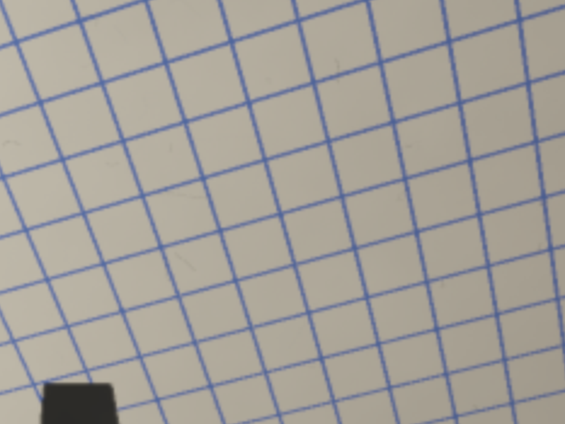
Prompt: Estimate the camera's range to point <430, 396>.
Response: 0.370 meters

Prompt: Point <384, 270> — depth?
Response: 0.341 meters

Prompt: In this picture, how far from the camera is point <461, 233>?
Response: 0.339 meters

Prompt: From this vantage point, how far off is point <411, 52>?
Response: 0.305 meters

